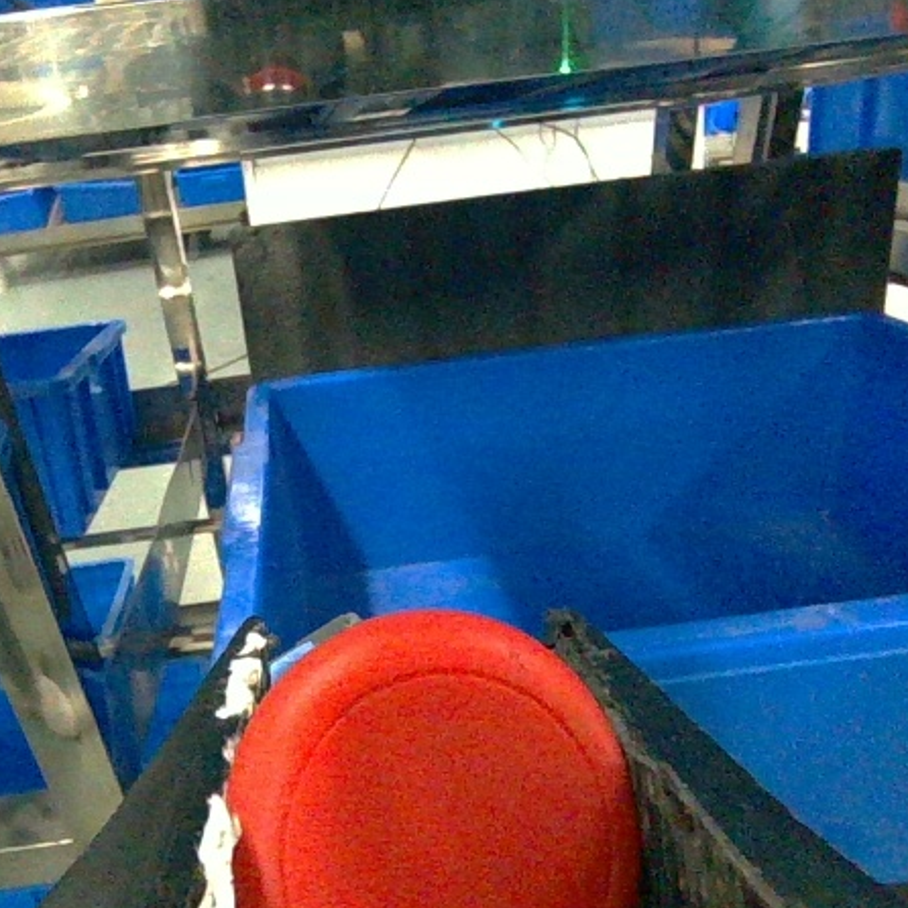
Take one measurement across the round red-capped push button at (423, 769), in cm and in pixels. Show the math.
Physical size ~ 3.5 cm
Endpoints: (233, 769), (626, 769)
Size in the image = 626 - 233 = 393 px
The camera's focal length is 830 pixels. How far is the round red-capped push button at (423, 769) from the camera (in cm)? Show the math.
Distance from the camera = focal length * physical size / size in the image = 830 * 3.5 / 393 = 7.4 cm
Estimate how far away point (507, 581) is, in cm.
61.0
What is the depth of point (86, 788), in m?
0.42
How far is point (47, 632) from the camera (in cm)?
36.0
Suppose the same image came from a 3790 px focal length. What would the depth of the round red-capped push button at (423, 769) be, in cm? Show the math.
Distance from the camera = focal length * physical size / size in the image = 3790 * 3.5 / 393 = 33.8 cm
